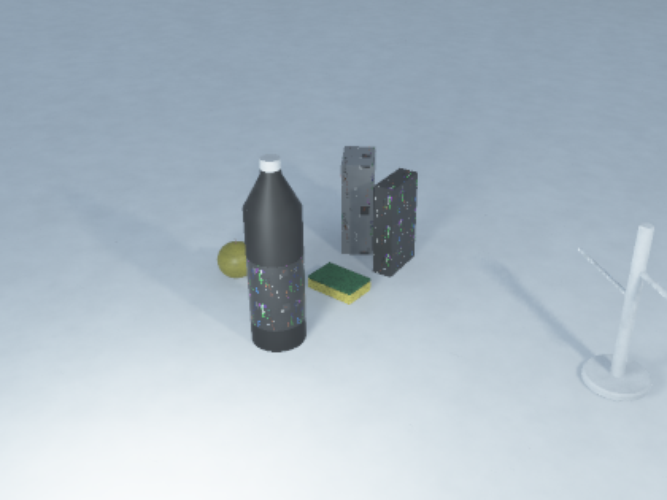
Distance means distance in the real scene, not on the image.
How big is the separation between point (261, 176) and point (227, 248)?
30.6cm

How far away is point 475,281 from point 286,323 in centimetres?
38.8

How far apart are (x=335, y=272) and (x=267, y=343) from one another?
0.730ft

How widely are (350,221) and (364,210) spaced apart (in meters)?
0.036

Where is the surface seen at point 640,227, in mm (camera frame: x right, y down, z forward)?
(413, -30, 1027)

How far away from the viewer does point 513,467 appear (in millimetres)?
1011

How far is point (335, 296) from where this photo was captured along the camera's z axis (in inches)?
53.50

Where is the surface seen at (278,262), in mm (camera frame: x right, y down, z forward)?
(-80, 19, 1156)

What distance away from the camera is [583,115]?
2181mm

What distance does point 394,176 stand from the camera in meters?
1.385

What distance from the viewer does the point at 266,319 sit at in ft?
3.964

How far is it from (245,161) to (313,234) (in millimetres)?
413

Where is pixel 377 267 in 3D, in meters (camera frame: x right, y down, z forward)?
(0.080, 0.032, 1.431)

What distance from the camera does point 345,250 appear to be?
149.6 cm

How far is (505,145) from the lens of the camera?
1984 millimetres

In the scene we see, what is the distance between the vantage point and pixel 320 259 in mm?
1485

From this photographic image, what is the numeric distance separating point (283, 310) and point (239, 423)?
0.615ft

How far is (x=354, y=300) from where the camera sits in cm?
135.5
